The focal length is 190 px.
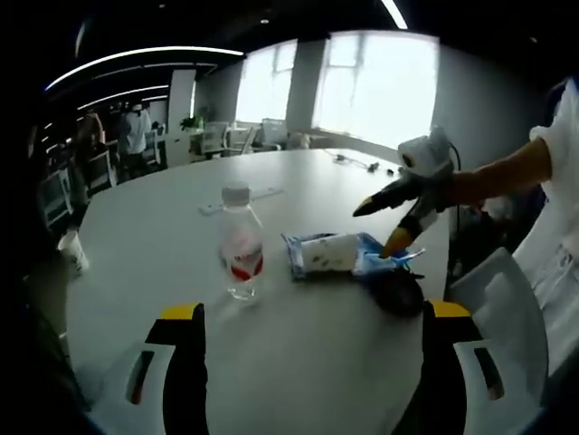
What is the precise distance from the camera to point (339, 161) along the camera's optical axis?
129.4 centimetres

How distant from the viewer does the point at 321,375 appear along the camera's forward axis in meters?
0.183

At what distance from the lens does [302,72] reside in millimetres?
2584

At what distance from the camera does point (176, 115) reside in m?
3.661

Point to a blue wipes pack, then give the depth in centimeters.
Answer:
(339, 253), 30.0 centimeters

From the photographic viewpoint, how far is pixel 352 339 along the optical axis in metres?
0.235

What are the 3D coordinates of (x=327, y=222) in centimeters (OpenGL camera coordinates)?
(5.2, 0.4, -51.8)

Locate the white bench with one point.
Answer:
(299, 352)

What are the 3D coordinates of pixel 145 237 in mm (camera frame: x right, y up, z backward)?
(-391, -33, -334)

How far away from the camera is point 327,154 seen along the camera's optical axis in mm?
1504

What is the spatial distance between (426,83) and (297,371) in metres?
2.753

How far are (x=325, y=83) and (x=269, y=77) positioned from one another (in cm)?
147.5

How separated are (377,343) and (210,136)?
3.527 m

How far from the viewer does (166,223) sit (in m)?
0.401

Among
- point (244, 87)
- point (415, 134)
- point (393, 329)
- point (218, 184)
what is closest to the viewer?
point (393, 329)

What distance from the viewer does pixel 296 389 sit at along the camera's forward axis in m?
0.164

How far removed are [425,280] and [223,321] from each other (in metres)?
0.400

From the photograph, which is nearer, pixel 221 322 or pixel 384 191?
pixel 221 322
